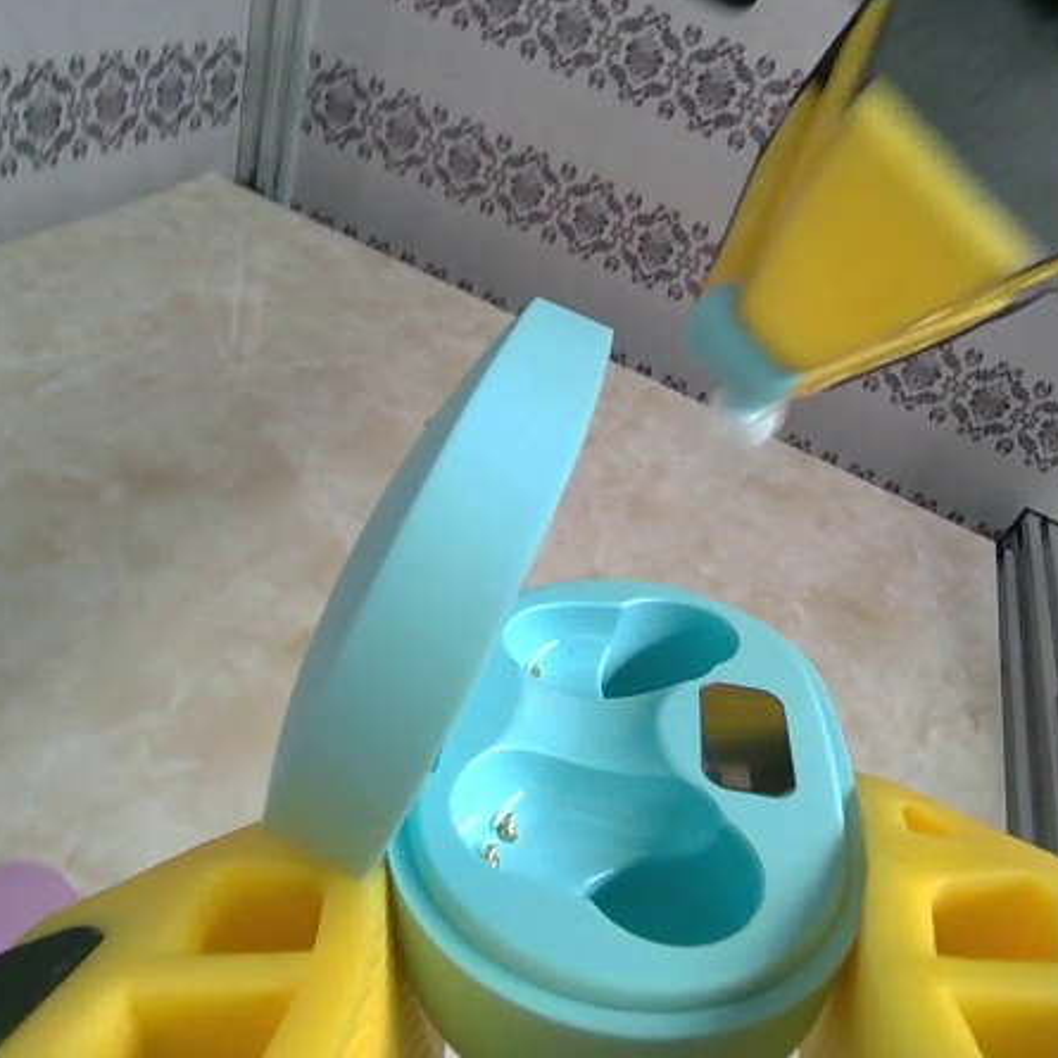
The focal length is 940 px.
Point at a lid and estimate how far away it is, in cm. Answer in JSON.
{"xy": [419, 607], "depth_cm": 6.3}
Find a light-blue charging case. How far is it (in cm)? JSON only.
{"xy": [597, 773], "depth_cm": 8.1}
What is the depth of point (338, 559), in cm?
48.4
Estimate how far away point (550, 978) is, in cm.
6.2
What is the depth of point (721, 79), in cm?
68.6
